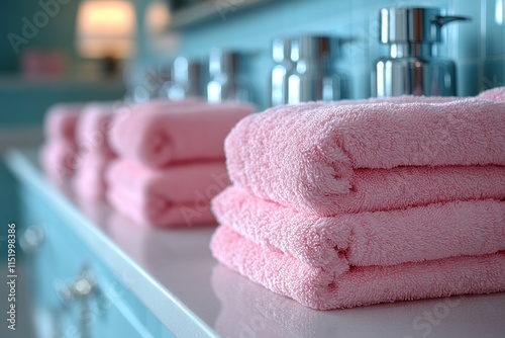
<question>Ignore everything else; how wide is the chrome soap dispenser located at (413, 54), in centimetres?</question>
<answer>9.4 cm</answer>
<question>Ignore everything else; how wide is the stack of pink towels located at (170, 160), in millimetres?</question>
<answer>203 mm</answer>
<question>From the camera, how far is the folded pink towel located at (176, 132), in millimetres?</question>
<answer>1581 mm</answer>
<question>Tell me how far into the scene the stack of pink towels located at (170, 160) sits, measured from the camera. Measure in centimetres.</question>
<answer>160.6 cm</answer>
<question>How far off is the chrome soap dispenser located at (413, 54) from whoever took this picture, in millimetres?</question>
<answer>1449 mm</answer>
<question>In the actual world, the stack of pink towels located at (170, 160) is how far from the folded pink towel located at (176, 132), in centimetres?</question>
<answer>4.7 cm</answer>
